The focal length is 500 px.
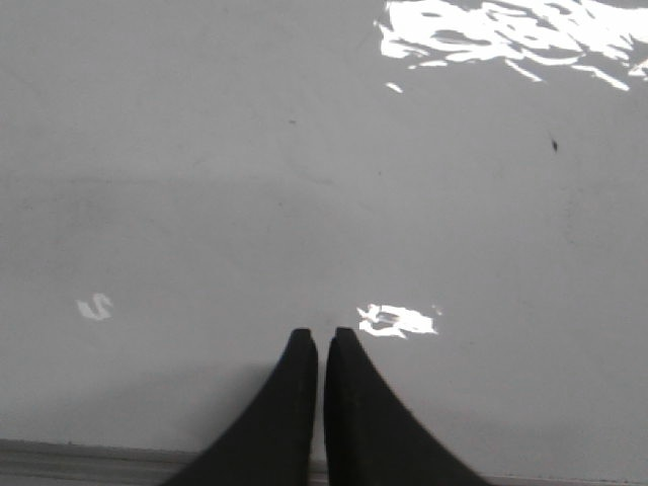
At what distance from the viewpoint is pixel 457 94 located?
0.490 feet

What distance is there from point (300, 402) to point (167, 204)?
86 mm

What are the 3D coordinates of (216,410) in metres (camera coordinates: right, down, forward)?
(-0.031, 0.053, 0.143)

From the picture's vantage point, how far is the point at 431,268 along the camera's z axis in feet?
0.476

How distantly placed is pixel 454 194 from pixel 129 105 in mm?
100

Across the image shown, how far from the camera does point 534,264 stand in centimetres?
14.5

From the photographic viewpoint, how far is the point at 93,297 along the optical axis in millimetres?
146

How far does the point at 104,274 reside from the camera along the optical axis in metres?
0.146

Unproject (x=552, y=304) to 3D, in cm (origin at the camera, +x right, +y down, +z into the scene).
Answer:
(6.5, 2.3, 14.4)

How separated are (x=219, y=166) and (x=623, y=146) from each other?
0.119 metres

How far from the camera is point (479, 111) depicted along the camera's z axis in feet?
0.488

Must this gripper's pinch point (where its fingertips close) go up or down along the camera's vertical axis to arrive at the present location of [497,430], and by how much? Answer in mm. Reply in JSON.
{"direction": "down", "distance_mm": 26}

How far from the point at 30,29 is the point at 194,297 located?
0.310 ft

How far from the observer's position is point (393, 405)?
8.2cm

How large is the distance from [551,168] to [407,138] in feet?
0.140

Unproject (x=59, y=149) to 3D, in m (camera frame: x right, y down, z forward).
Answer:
(-0.078, -0.022, 0.149)

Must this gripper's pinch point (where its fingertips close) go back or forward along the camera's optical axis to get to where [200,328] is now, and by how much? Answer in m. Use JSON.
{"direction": "forward", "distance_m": 0.028}

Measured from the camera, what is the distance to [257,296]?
14.5 cm

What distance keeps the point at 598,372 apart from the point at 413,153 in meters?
0.081

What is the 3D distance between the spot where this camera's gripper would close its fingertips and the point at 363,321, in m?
0.031

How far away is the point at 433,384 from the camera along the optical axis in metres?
0.143

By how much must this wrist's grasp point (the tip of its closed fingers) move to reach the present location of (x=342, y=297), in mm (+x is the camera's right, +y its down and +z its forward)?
(6, -11, 29)
